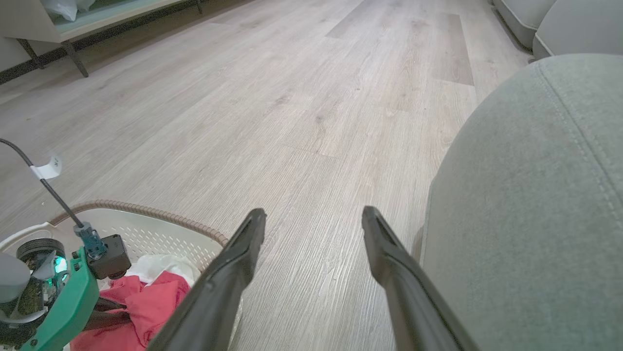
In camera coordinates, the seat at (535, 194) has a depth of 15 cm.
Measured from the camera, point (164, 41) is 124 cm away.
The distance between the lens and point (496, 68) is 104 cm.
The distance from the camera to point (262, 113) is 78 cm.
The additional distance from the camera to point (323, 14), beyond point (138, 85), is 68 cm.
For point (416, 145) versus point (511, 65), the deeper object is point (511, 65).
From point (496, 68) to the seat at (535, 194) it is 122 cm.
